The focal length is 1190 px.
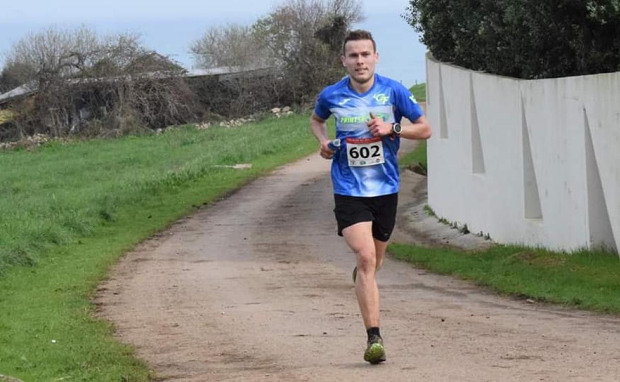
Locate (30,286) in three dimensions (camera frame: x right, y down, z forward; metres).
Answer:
(-3.36, 1.14, 14.32)

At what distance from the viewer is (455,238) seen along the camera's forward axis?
19125 millimetres

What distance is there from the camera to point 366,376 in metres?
7.36

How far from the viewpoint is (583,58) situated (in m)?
15.5

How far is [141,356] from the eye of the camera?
29.1ft

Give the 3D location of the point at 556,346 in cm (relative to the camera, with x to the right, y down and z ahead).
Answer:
(175, 111, 846)

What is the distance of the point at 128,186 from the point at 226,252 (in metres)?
10.6

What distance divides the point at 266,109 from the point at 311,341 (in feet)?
166

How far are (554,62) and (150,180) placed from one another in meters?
14.0

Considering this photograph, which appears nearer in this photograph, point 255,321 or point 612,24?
point 255,321

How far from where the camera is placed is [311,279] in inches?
552

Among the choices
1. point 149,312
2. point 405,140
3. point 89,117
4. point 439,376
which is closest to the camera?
point 439,376

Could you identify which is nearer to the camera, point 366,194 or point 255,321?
point 366,194

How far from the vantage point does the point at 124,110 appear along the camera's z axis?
52.0 metres

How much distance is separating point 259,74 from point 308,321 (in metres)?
50.8

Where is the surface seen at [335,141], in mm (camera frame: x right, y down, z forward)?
(165, -328, 7844)

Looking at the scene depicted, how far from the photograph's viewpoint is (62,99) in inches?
2084

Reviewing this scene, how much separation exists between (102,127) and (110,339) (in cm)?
4273

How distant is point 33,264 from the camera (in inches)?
646

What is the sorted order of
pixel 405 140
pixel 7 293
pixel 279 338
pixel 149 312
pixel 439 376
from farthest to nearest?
pixel 405 140 → pixel 7 293 → pixel 149 312 → pixel 279 338 → pixel 439 376

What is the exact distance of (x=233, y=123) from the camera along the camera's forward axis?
55.0 metres

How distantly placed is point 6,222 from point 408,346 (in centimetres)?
1257

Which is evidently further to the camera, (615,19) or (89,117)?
(89,117)
